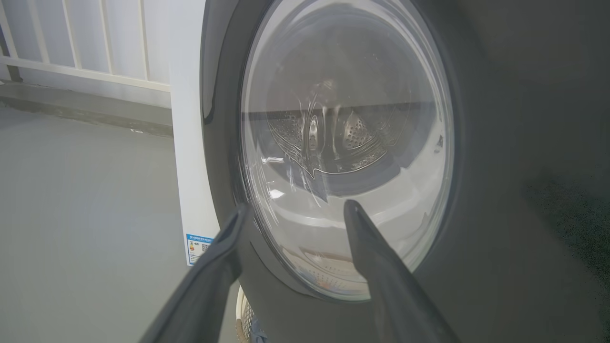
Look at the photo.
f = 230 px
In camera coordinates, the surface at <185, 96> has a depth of 380 millimetres.
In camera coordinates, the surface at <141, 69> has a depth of 1013 millimetres.
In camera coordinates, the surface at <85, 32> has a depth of 930 millimetres.
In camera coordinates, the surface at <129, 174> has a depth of 840 millimetres.
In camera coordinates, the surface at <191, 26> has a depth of 334 millimetres.
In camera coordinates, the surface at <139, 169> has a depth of 868 millimetres.
